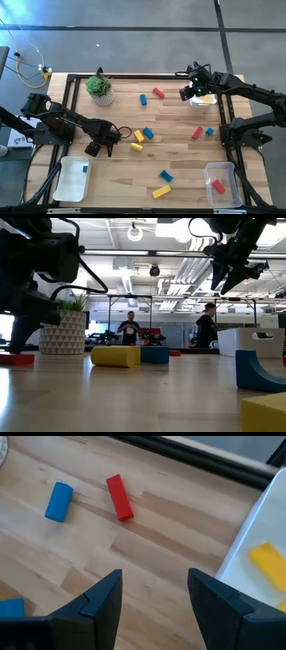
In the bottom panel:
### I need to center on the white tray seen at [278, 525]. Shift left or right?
Right

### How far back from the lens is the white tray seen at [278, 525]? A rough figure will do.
Approximately 11 inches

